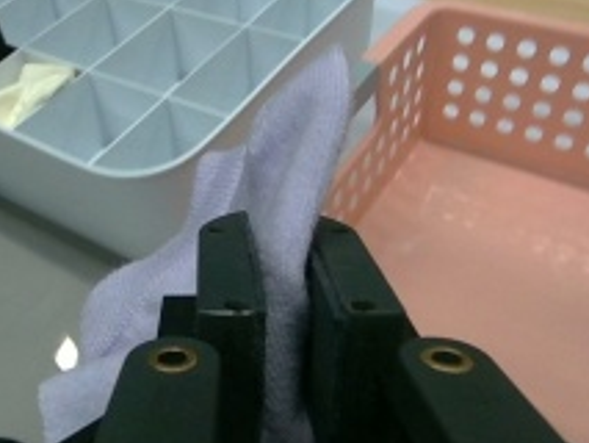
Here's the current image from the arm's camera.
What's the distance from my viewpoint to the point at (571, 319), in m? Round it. approximately 0.28 metres
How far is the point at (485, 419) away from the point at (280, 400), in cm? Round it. approximately 4 centimetres
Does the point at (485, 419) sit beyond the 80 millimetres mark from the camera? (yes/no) no
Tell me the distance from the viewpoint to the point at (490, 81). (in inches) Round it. approximately 13 inches
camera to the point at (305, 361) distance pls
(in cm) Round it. approximately 9 centimetres
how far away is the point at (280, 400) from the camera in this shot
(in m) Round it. approximately 0.09 metres
